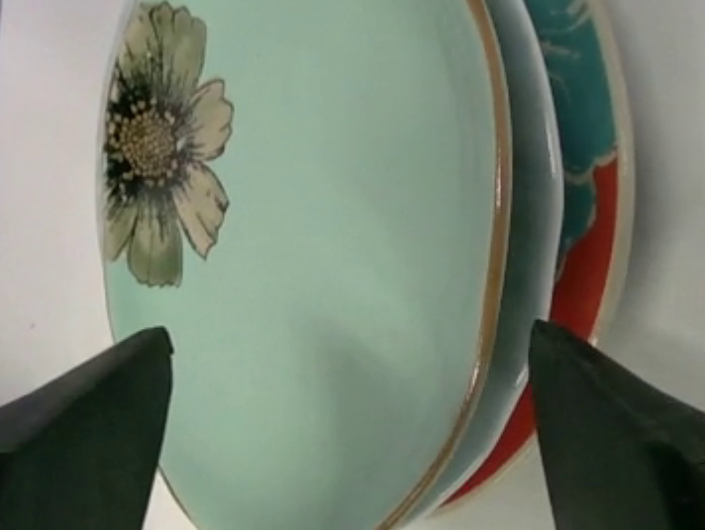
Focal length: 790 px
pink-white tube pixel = Not in frame
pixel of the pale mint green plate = (314, 177)
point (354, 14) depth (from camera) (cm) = 18.1
